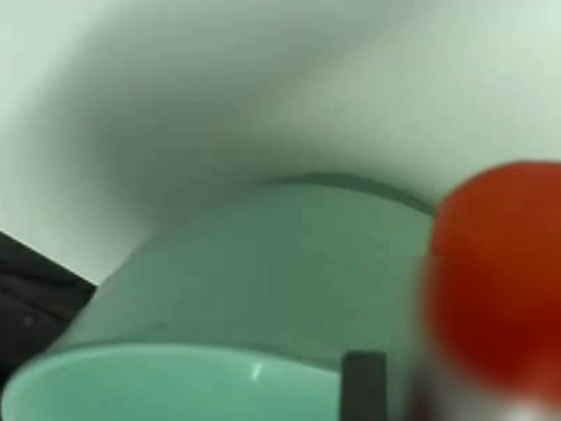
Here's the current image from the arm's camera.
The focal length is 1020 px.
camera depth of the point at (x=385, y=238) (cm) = 25.9
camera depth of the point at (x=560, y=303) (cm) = 13.1
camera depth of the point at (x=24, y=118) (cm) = 32.2
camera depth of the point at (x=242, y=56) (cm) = 27.8
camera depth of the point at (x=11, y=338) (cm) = 247.1
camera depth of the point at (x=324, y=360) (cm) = 21.2
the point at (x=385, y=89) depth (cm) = 27.5
